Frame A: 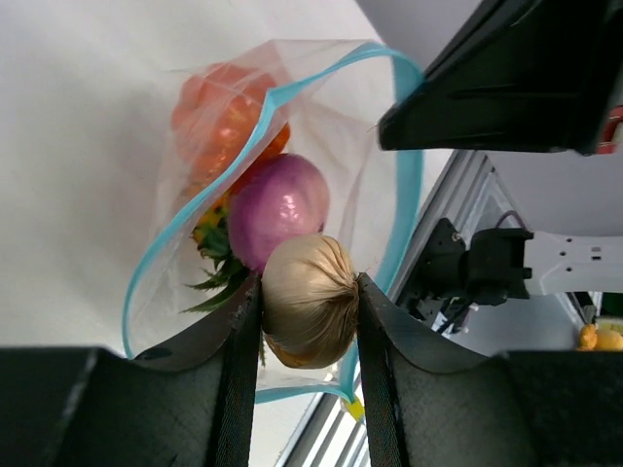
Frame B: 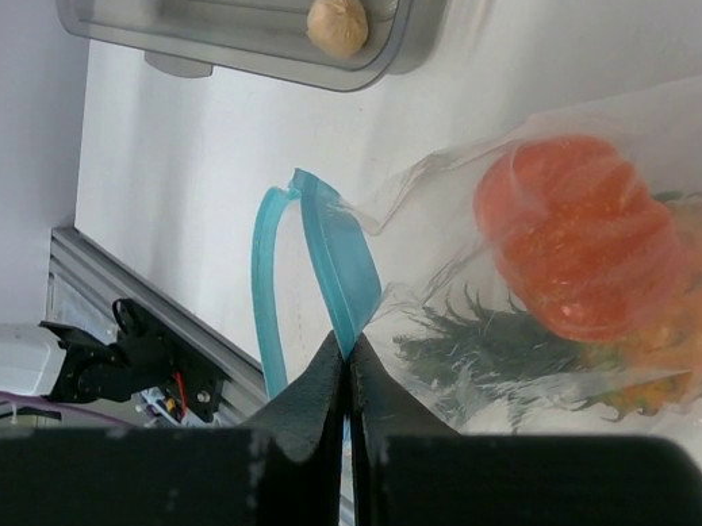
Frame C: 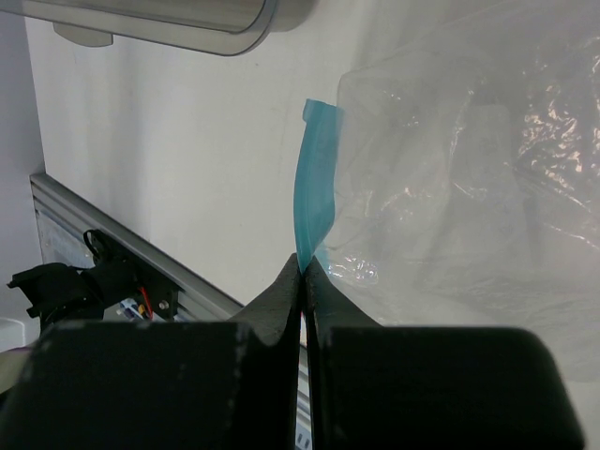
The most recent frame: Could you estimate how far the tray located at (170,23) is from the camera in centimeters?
It's roughly 27.1 centimetres from the lens.
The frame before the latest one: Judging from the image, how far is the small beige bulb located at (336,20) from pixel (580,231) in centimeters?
24.3 centimetres or so.
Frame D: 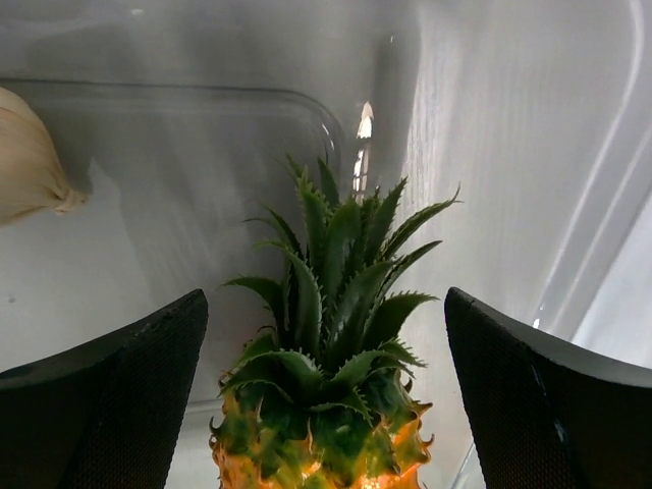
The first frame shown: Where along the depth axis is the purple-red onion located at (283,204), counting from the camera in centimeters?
Approximately 22.0 centimetres.
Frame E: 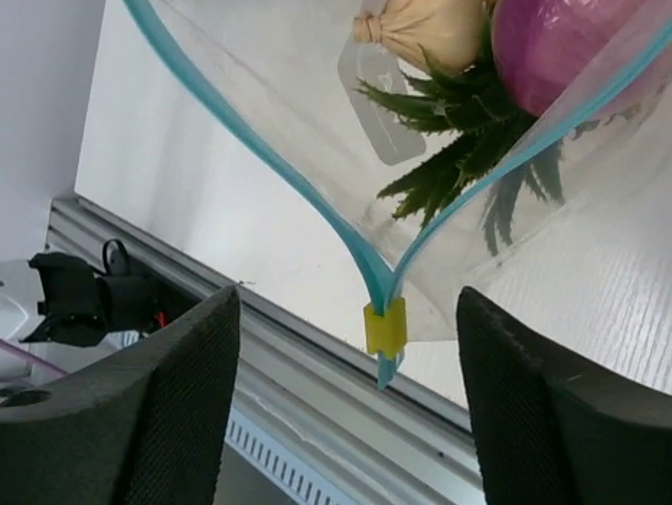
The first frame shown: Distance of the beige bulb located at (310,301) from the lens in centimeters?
Maybe 13.2 centimetres.
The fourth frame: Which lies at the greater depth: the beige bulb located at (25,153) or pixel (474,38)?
Pixel (474,38) lies farther out.
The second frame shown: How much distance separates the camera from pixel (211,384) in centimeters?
Around 57.7 centimetres.
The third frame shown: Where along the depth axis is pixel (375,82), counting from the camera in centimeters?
28.2 centimetres or so.
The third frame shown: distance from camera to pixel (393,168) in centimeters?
Close to 29.0 centimetres.
